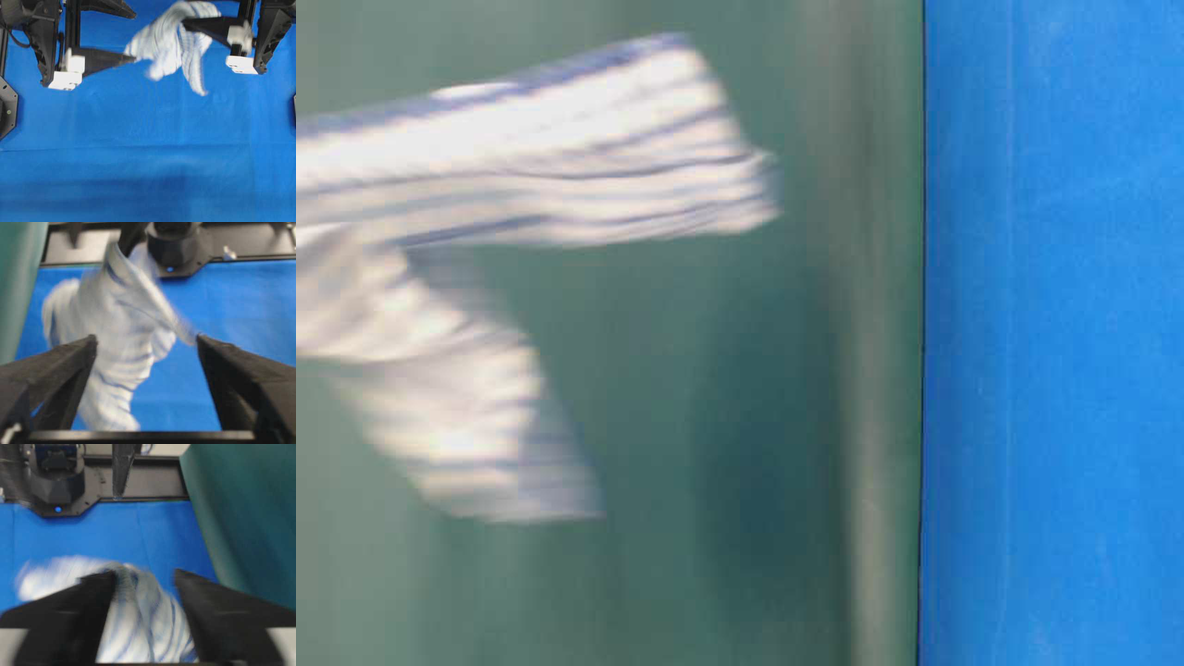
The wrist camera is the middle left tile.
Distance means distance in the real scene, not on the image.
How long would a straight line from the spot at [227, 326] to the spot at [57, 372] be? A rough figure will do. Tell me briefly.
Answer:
Approximately 53 centimetres.
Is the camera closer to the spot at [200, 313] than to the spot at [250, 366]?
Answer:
no
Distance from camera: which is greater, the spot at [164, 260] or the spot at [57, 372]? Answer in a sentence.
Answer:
The spot at [164, 260] sits farther back.
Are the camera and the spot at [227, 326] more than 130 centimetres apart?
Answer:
no
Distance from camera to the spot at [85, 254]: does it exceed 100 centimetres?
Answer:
no
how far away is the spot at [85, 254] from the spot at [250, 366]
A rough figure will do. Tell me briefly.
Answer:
Best guess: 73 centimetres.
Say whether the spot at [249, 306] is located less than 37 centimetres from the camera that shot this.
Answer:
no
